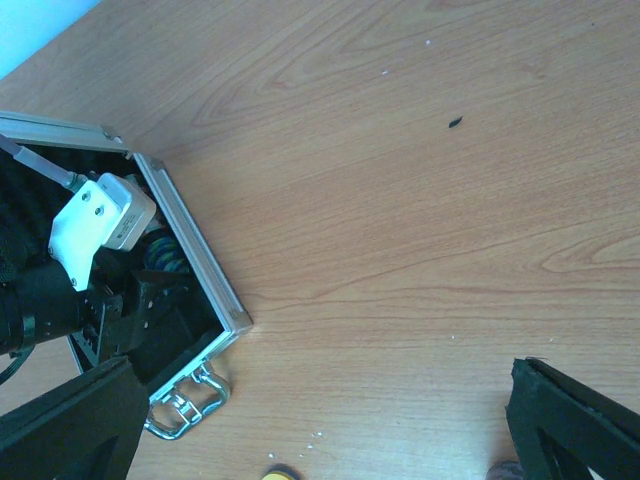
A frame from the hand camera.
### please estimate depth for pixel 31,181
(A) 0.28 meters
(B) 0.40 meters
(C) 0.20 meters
(A) 0.28 meters

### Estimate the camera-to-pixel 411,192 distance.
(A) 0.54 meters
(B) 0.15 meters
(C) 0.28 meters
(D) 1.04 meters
(C) 0.28 meters

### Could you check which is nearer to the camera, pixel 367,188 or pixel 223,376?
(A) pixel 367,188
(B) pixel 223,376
(A) pixel 367,188

